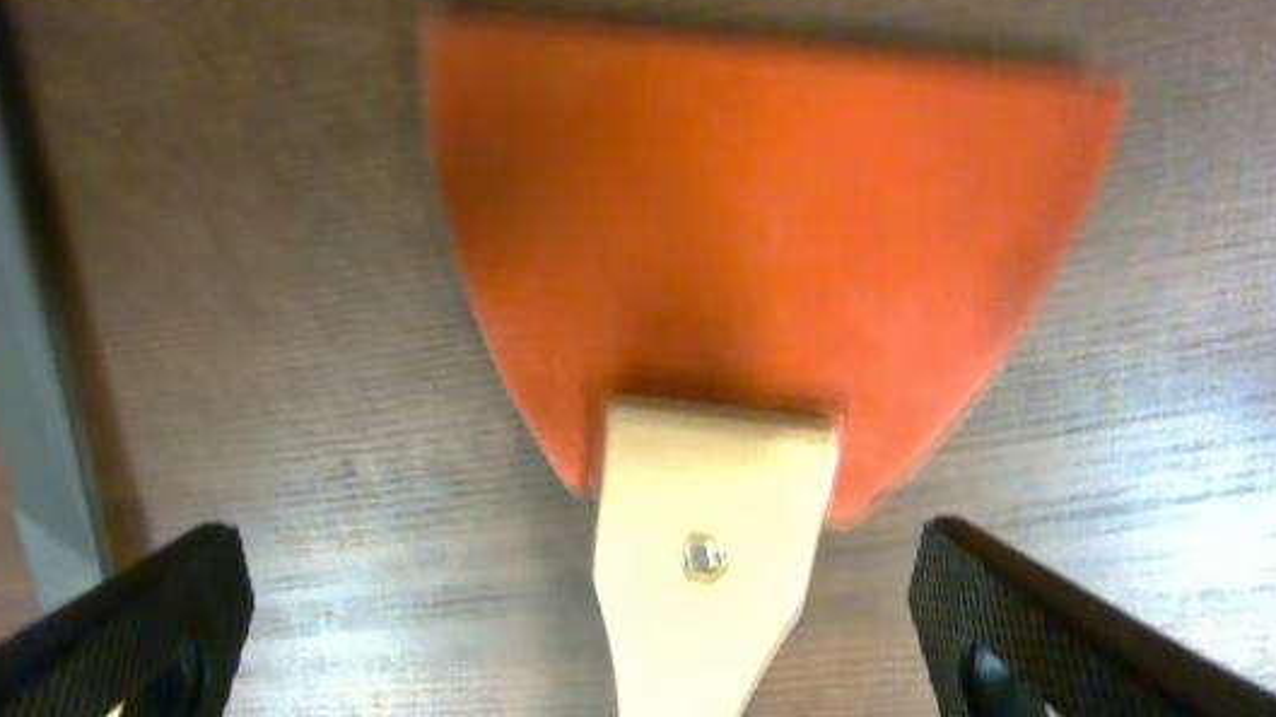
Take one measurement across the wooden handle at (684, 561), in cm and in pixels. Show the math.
True span ~ 3.4 cm
Edge pixels: (597, 553), (808, 574)
Span in the image = sqrt((808 - 597)**2 + (574 - 553)**2) = 212 px
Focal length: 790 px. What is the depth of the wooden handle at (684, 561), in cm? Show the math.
Distance = focal length * true span / span in the image = 790 * 3.4 / 212 = 12.7 cm
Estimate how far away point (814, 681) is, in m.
0.15
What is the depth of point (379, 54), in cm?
12.2
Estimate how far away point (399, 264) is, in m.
0.13
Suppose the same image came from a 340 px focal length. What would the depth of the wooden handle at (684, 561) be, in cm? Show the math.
Distance = focal length * true span / span in the image = 340 * 3.4 / 212 = 5.5 cm
